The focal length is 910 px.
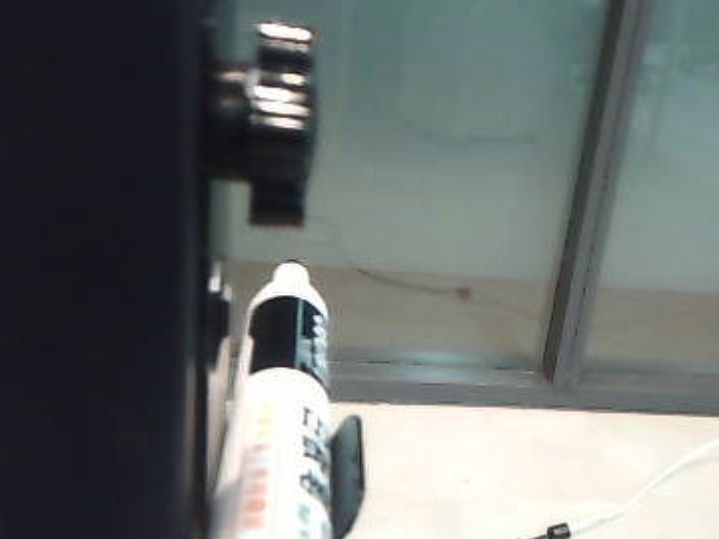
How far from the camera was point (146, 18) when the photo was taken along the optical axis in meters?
0.082

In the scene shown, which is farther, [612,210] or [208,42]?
[612,210]

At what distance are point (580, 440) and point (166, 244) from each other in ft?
5.725

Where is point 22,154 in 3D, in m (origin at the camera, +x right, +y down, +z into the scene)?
(-0.030, -0.010, 0.086)

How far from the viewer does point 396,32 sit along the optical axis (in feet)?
4.970

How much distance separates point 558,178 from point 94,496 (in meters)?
1.591

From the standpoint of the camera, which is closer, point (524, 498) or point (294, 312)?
point (294, 312)

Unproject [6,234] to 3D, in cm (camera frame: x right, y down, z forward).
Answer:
(-3.3, -0.3, 8.9)

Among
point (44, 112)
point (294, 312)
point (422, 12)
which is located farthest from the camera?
point (422, 12)

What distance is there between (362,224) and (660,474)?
28.67 inches

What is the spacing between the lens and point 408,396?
5.876 feet

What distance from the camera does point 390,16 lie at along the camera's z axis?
150.3cm

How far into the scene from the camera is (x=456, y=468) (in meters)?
1.632

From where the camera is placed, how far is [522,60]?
1539mm

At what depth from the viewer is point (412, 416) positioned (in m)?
1.781

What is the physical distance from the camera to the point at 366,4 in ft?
4.903

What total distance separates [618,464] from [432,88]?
30.70 inches

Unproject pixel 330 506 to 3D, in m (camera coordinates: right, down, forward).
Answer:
(-0.004, 0.030, 0.116)

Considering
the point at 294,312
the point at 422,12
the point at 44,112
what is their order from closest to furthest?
the point at 44,112, the point at 294,312, the point at 422,12

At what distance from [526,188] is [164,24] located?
1.592 meters

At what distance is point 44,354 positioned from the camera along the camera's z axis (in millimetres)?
94

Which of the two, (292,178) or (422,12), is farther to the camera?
(422,12)

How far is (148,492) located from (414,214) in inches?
61.47
